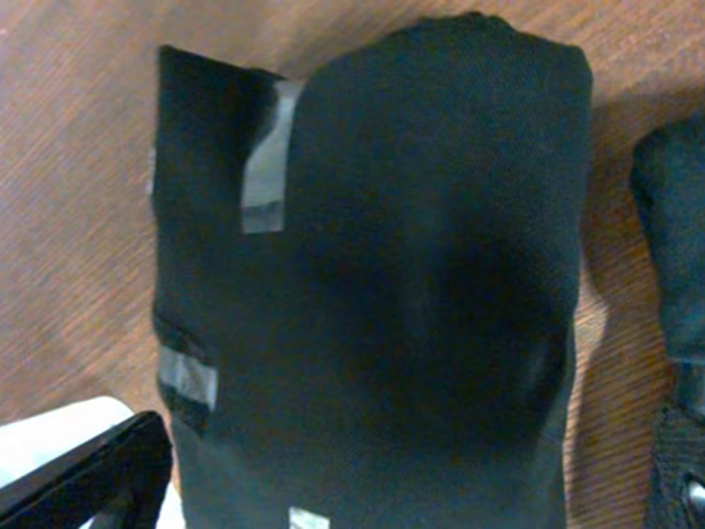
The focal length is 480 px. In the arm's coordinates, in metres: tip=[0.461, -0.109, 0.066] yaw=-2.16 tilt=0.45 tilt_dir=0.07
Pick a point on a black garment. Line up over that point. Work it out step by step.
Black garment: at (373, 321)
Spot straight below the gripper: (421, 391)
Gap right in the picture: about -0.013 m
Gap up in the picture: about 0.018 m
Picture right, in the arm's axes = (cos(yaw), sin(yaw)) = (cos(-2.16), sin(-2.16)) = (-0.556, -0.831)
Picture up, in the arm's axes = (-sin(yaw), cos(yaw)) = (0.831, -0.556)
Move = gap right * picture right + gap up * picture up = -0.013 * (-0.556, -0.831) + 0.018 * (0.831, -0.556) = (0.022, 0.001) m
New position = tip + move = (0.461, -0.109) + (0.022, 0.001) = (0.483, -0.108) m
Length of the move = sqrt(0.022^2 + 0.001^2) = 0.022 m
Lined up before the move (within 0.02 m)? 0.022 >= 0.02, so no
